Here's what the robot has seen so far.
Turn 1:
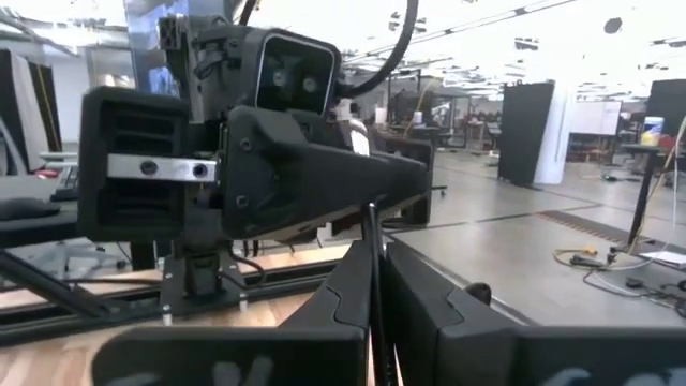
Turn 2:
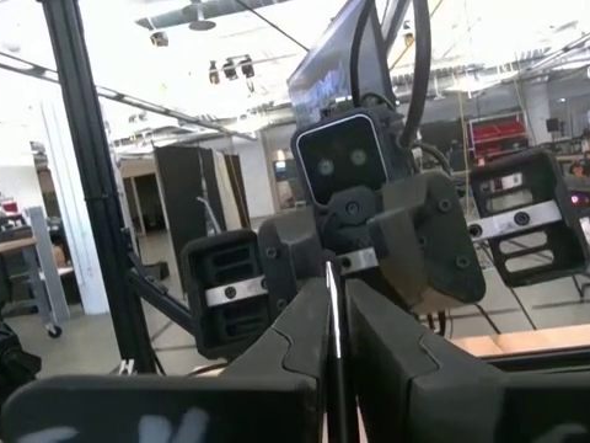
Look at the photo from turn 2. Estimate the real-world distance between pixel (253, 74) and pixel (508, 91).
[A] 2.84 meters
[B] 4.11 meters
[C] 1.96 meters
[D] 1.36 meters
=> [A] 2.84 meters
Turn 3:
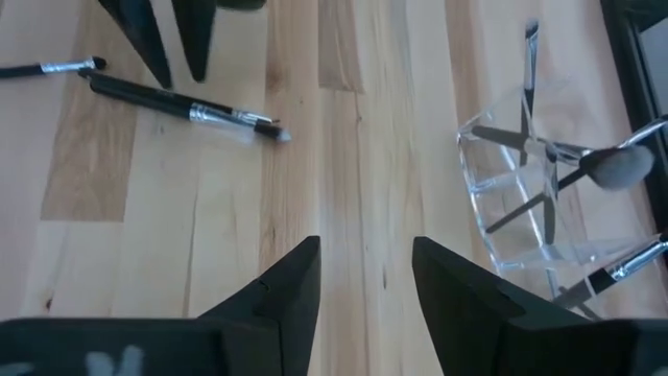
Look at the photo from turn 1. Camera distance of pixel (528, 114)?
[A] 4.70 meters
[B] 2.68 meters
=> [A] 4.70 meters
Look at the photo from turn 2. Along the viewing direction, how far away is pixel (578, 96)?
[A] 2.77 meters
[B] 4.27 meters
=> [B] 4.27 meters
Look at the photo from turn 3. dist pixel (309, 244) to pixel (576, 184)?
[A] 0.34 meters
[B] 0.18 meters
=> [A] 0.34 meters
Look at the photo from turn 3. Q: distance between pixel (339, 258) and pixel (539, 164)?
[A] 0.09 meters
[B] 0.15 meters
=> [B] 0.15 meters
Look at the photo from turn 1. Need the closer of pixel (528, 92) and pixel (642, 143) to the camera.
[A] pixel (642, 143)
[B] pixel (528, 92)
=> [A] pixel (642, 143)
